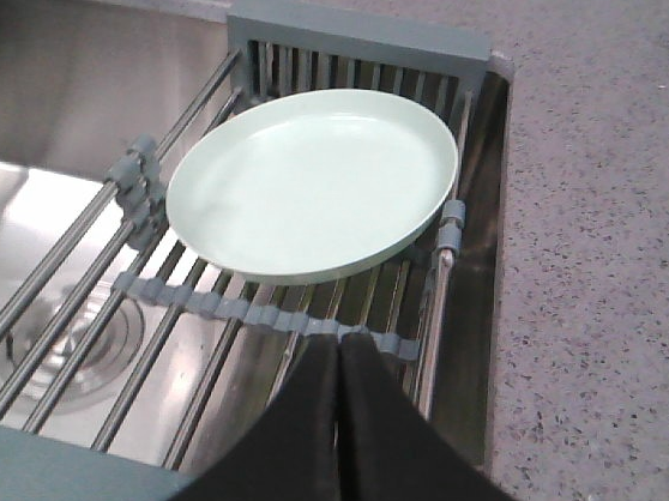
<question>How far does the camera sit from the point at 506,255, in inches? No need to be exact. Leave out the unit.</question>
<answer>11</answer>
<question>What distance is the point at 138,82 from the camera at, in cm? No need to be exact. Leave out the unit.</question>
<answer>50</answer>
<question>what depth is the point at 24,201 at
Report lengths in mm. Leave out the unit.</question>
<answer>581</answer>
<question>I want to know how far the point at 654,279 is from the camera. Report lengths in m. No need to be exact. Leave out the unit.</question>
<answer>0.27</answer>
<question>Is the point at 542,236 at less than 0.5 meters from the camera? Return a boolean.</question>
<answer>true</answer>
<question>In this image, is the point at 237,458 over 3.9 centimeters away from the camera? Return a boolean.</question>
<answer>true</answer>
